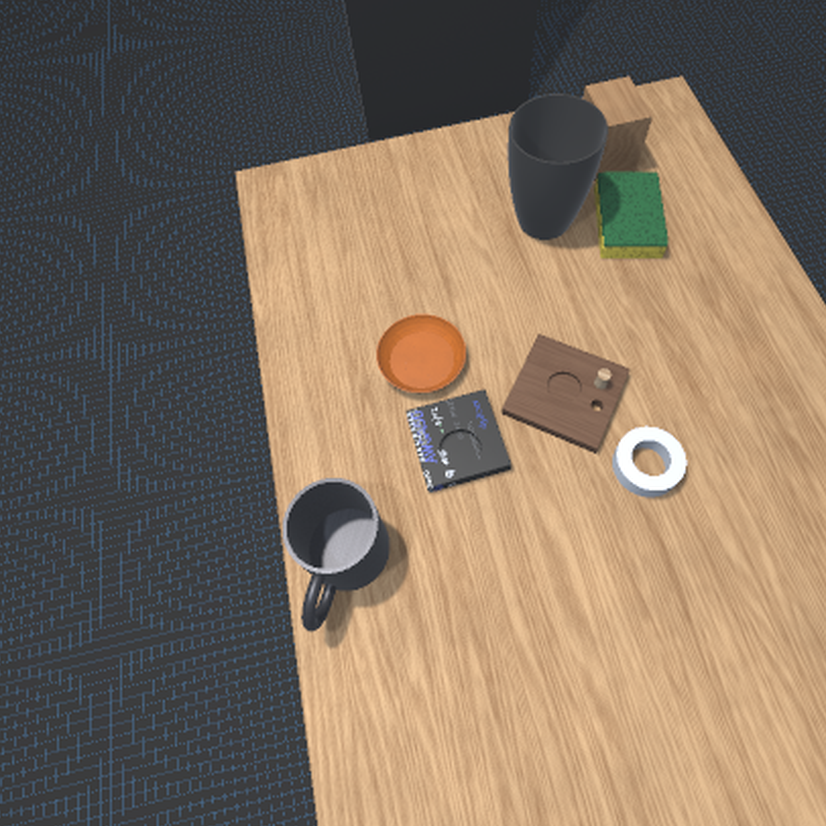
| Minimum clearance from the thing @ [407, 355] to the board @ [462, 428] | 0.011 metres |
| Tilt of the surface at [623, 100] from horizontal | 0° |
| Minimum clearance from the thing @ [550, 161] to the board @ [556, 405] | 0.115 metres |
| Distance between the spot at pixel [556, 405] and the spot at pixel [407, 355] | 0.148 metres |
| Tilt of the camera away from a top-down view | 24° |
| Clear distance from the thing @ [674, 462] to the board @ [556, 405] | 0.014 metres |
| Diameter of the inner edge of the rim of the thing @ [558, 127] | 0.084 metres |
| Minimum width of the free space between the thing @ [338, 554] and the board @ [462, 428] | 0.046 metres |
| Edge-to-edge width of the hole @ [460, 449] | 0.037 metres |
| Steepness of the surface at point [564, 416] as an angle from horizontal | 0° |
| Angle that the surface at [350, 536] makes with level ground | 0° |
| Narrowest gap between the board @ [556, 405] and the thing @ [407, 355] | 0.049 metres |
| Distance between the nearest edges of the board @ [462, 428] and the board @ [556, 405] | 0.009 metres |
